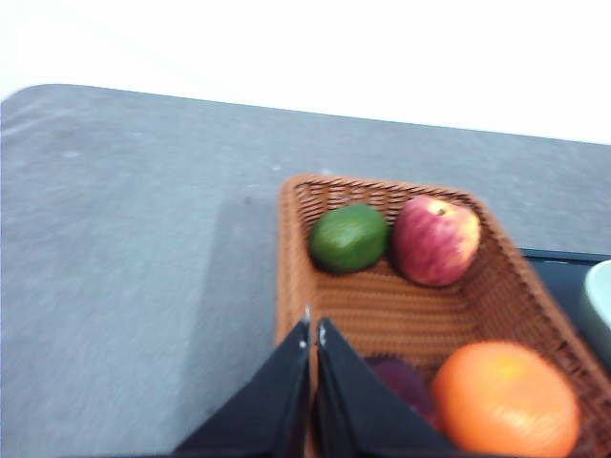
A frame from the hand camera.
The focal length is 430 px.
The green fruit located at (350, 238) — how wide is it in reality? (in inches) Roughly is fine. 3
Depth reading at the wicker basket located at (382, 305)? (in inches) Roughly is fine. 14
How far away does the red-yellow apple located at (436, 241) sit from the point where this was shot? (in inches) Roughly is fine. 14
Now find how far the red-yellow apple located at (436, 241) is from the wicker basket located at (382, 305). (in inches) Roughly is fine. 3
